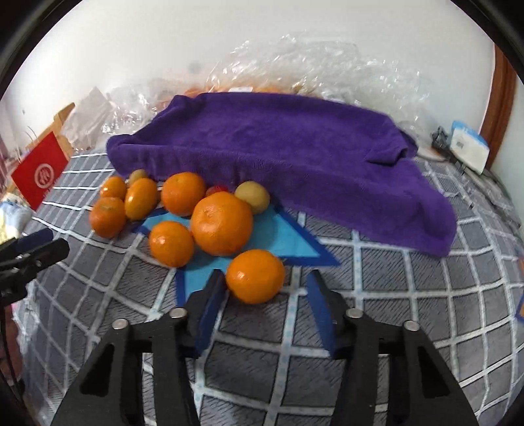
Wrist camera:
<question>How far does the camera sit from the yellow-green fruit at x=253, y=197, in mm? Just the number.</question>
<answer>145</answer>
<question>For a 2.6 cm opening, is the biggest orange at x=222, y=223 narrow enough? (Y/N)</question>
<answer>N</answer>
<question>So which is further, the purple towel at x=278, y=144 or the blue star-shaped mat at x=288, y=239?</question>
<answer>purple towel</answer>
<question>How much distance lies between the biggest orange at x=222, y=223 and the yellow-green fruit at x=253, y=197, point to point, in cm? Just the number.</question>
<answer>3.7</answer>
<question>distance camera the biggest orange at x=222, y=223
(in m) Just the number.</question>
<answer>0.117</answer>
